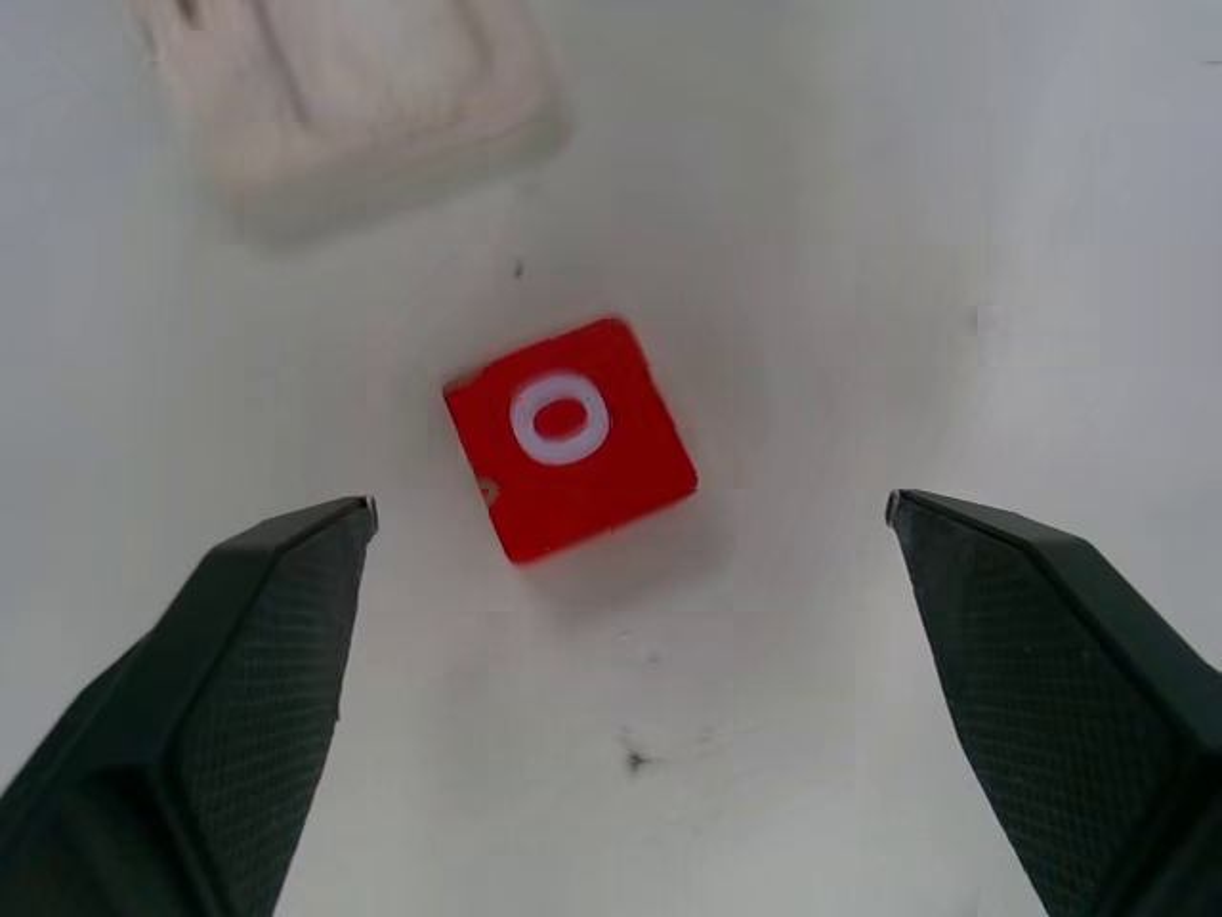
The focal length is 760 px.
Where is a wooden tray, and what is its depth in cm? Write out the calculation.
Pixel: (354, 85)
Endpoints: (178, 117), (564, 117)
Apparent span = 564 − 178 = 386 px
Real span ≈ 7.7 cm
Distance from the camera = focal length × real span / apparent span = 760 × 7.7 / 386 = 15.2 cm
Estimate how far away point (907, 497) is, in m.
0.10
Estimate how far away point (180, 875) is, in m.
0.06
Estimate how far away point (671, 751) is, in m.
0.14
